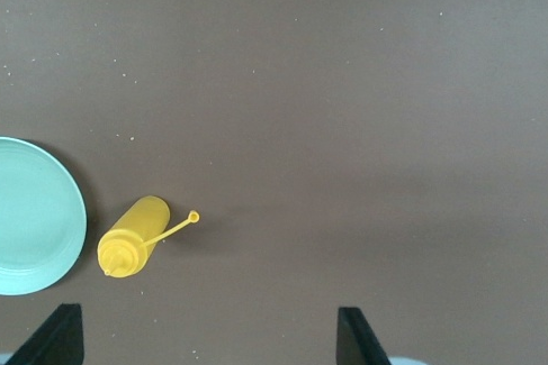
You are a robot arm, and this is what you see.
- fingertip-to-yellow squeeze bottle distance (inches): 10
